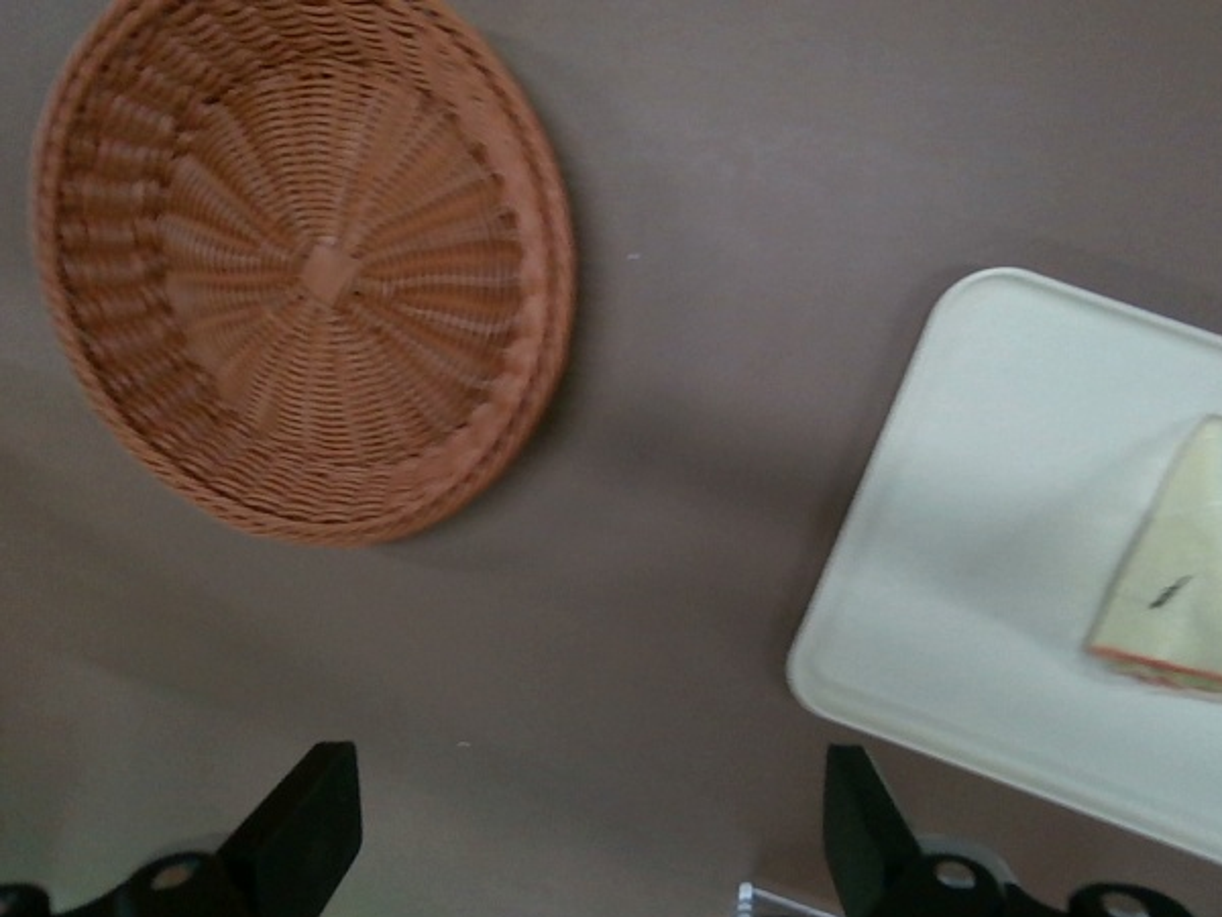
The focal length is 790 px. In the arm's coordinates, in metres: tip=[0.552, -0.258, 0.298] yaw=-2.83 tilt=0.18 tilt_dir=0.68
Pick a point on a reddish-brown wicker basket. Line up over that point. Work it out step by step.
Reddish-brown wicker basket: pixel (306, 249)
Spot straight below the gripper: (717, 475)
Gap right in the image ≈ -0.229 m
Gap up in the image ≈ 0.125 m
Image right, in the arm's axes = (cos(yaw), sin(yaw)) = (cos(-2.83), sin(-2.83)) = (-0.952, -0.307)
Image up, in the arm's axes = (-sin(yaw), cos(yaw)) = (0.307, -0.952)
Move = gap right * image right + gap up * image up = -0.229 * (-0.952, -0.307) + 0.125 * (0.307, -0.952) = (0.256, -0.049) m
New position = tip + move = (0.552, -0.258) + (0.256, -0.049) = (0.808, -0.307) m
Length of the move = sqrt(0.256^2 + (-0.049)^2) = 0.261 m
Lined up already (within 0.02 m)? 0.261 >= 0.02, so no
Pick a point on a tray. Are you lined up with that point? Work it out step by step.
Tray: pixel (1051, 398)
Spot straight below the gripper: (717, 475)
Gap right in the image ≈ 0.172 m
Gap up in the image ≈ 0.045 m
Image right, in the arm's axes = (cos(yaw), sin(yaw)) = (cos(-2.83), sin(-2.83)) = (-0.952, -0.307)
Image up, in the arm's axes = (-sin(yaw), cos(yaw)) = (0.307, -0.952)
Move = gap right * image right + gap up * image up = 0.172 * (-0.952, -0.307) + 0.045 * (0.307, -0.952) = (-0.150, -0.096) m
New position = tip + move = (0.552, -0.258) + (-0.150, -0.096) = (0.402, -0.354) m
Length of the move = sqrt((-0.150)^2 + (-0.096)^2) = 0.178 m
Lined up (within 0.02 m)? 0.178 >= 0.02, so no
